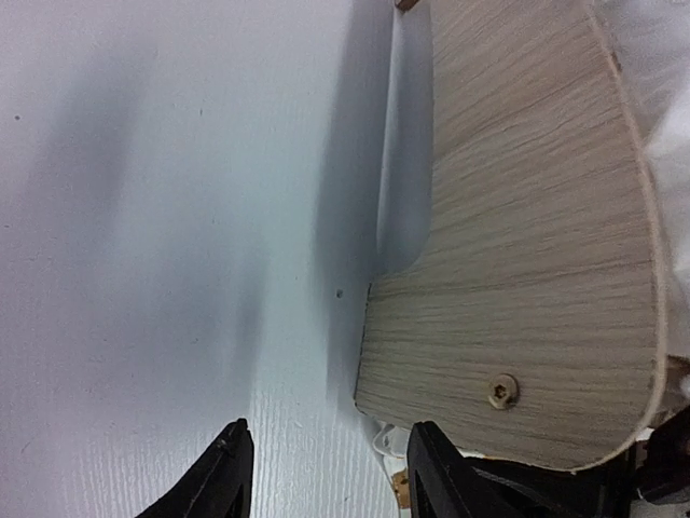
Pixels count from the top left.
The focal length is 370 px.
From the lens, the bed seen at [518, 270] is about 0.114 m away.
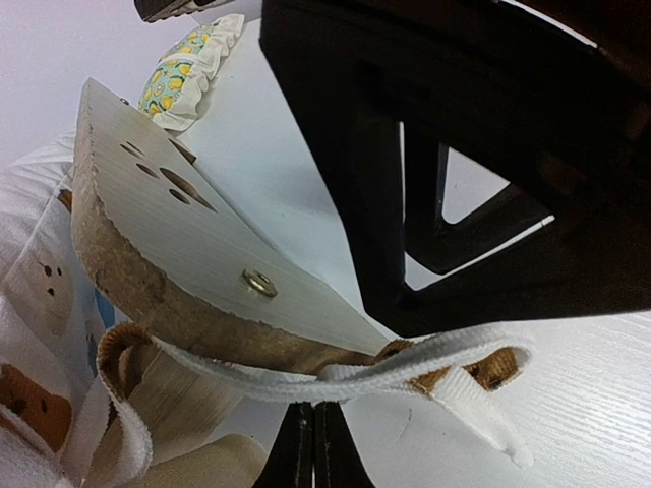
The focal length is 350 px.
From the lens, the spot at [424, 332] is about 0.079 m away.
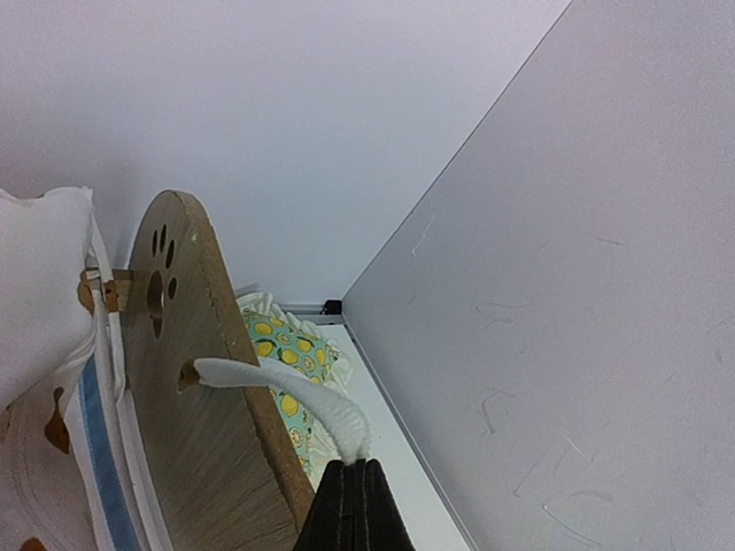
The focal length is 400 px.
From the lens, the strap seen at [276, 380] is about 0.114 m away.
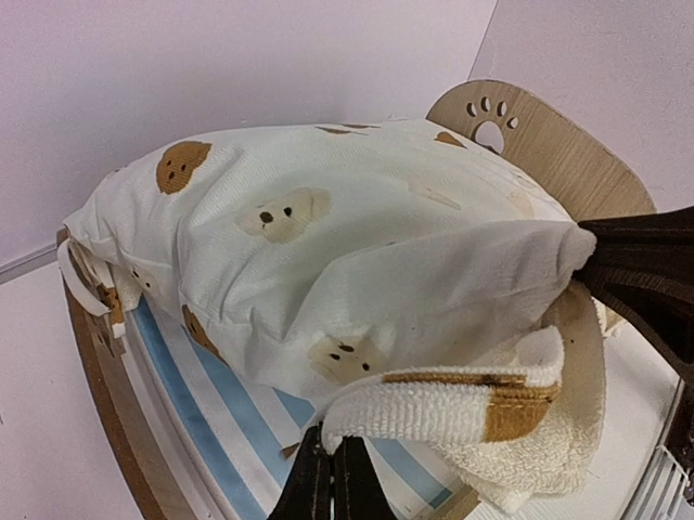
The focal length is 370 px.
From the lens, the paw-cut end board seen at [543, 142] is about 0.371 m away.
